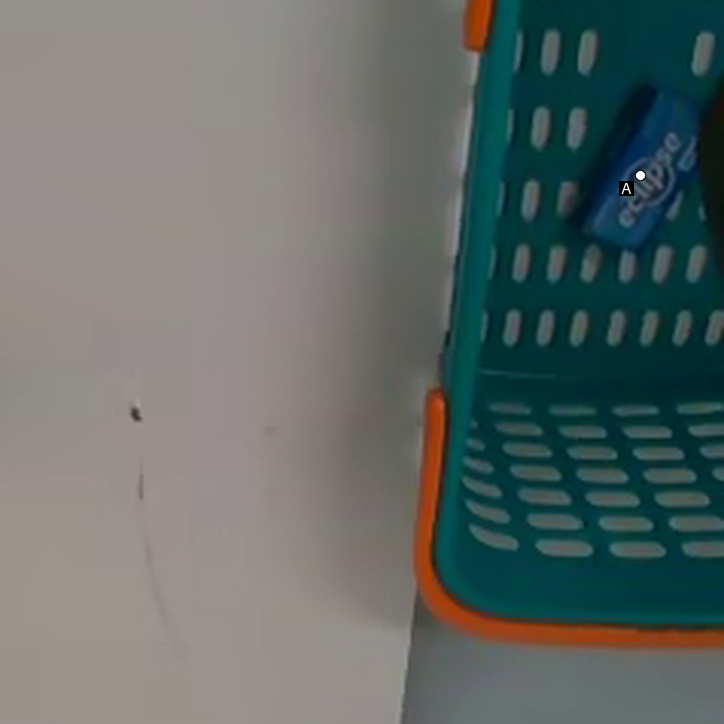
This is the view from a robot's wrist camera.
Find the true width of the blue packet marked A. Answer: 3.9cm
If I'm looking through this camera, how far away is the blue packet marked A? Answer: 57.6cm
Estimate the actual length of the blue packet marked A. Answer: 7.6cm
